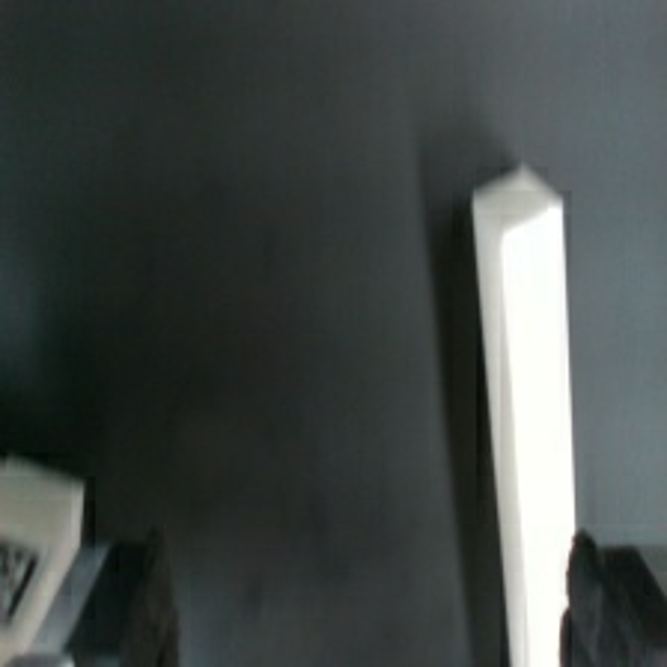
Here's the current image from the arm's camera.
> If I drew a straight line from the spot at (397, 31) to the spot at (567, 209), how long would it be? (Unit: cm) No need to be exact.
8
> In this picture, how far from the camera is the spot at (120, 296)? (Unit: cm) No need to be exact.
19
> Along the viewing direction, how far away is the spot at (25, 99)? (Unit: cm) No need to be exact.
17
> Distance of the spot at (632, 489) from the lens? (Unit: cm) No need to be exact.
22
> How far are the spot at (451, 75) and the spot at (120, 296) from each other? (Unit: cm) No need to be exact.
14
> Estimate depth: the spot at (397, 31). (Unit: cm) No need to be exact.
17
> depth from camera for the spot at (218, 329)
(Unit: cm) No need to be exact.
19
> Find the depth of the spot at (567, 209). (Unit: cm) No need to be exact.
19
